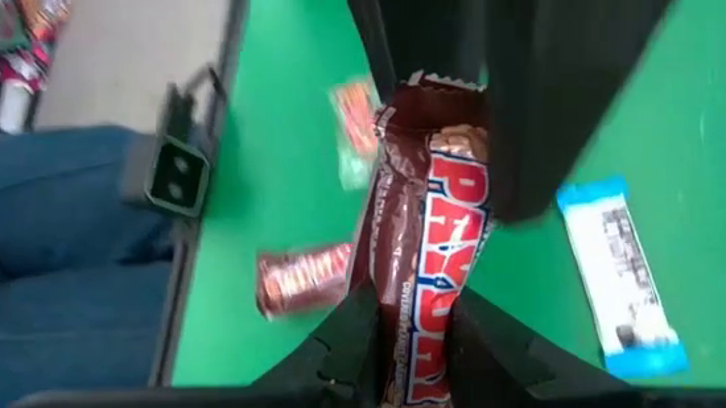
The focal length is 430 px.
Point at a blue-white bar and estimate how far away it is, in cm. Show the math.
Location: (618, 268)
Edges: (594, 183), (650, 377)
Size in pixels = √((650 - 594)² + (377 - 183)²) = 202 px
Real size ≈ 9.7 cm
Distance from the camera = focal length · real size / size in pixels = 430 · 9.7 / 202 = 20.6 cm
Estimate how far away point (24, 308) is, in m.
0.514
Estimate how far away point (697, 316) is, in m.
0.198
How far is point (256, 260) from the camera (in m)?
0.285
